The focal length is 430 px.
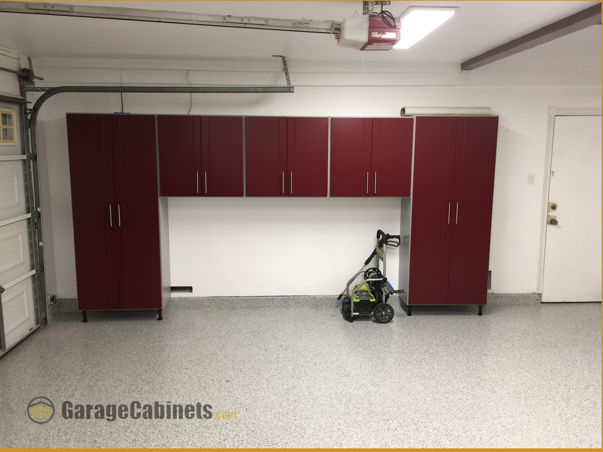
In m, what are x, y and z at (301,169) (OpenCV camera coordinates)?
(0.00, -0.59, 4.51)

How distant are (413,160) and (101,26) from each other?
10.1ft

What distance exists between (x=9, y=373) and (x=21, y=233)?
137cm

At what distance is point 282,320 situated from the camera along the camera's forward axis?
4.64 meters

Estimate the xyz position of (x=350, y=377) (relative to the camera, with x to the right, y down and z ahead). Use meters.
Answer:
(0.39, 1.21, 3.46)

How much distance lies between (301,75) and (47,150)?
2.83m

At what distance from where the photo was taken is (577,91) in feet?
15.8

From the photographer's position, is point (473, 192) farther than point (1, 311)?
Yes

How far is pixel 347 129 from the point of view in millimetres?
4462

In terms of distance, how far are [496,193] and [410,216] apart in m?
1.15

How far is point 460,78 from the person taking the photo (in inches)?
187

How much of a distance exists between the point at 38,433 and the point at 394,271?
3.71 m

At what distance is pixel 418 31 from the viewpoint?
3196 millimetres

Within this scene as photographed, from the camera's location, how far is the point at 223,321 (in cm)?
462

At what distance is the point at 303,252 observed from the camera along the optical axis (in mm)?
4989

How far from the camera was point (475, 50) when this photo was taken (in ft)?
13.5

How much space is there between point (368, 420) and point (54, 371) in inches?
99.6

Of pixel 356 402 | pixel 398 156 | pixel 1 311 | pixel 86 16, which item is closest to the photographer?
pixel 86 16

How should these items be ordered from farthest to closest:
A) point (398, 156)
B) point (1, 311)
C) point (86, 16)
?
point (398, 156) → point (1, 311) → point (86, 16)

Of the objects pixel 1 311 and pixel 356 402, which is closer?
pixel 356 402

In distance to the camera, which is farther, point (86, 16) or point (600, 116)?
point (600, 116)

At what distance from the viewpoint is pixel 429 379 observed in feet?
11.2

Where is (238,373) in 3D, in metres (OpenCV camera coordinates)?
(-0.51, 1.20, 3.52)
